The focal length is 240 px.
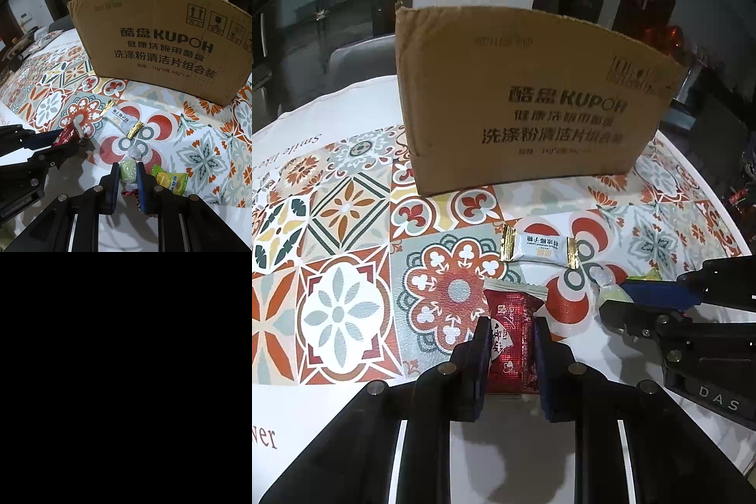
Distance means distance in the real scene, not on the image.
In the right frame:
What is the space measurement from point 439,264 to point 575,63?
16.8 centimetres

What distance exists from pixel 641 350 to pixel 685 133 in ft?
11.369

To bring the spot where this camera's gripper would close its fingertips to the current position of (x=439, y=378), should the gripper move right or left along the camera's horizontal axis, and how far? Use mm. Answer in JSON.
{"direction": "left", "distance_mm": 26}

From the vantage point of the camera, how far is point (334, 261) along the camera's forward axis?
0.154 m

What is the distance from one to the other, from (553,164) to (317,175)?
261 millimetres

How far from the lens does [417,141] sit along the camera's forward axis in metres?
0.142

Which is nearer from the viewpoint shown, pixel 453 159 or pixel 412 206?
pixel 453 159

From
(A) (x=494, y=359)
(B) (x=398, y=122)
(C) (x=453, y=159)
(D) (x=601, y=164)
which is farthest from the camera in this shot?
(B) (x=398, y=122)

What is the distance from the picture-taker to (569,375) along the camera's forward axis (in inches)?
2.87

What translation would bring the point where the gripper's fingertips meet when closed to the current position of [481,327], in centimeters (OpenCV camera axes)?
(-1.4, -0.6, -2.3)

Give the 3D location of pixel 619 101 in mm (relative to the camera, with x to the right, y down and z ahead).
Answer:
(92, -124, 149)

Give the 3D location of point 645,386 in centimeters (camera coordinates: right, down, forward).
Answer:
(4.8, 4.5, 6.1)

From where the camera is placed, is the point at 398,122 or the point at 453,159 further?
the point at 398,122

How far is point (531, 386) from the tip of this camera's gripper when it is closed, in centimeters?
3.8

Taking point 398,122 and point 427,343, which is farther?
point 398,122

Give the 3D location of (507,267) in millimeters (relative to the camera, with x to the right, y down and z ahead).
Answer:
(3, 11, 168)

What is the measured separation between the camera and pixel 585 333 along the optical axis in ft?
0.486

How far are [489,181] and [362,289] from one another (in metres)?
0.136

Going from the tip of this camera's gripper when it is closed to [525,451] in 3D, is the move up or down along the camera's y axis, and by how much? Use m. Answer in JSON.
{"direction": "down", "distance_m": 0.077}

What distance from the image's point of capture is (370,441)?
0.041 m

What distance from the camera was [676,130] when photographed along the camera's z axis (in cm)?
210.8

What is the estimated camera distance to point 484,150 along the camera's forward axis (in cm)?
16.8

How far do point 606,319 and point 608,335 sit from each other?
2.0cm

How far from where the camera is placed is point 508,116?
146 millimetres

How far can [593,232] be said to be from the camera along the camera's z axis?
19.3 cm

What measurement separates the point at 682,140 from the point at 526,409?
11.334ft

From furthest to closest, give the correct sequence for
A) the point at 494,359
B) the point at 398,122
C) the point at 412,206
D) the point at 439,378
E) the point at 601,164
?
the point at 398,122, the point at 601,164, the point at 412,206, the point at 494,359, the point at 439,378
